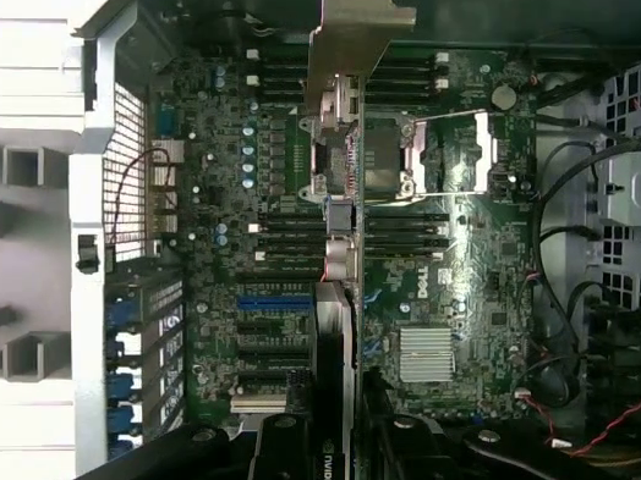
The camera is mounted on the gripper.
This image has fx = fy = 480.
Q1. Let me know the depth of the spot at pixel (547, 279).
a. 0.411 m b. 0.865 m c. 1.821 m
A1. a

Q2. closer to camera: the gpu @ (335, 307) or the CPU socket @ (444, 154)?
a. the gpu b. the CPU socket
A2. a

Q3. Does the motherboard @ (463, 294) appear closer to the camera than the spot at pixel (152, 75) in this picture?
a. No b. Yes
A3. a

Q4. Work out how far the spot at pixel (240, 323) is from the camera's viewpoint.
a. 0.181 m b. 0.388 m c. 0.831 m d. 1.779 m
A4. b

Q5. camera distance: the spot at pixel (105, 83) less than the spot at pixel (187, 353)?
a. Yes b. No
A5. a

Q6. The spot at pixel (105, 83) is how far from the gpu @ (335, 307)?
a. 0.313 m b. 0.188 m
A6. b

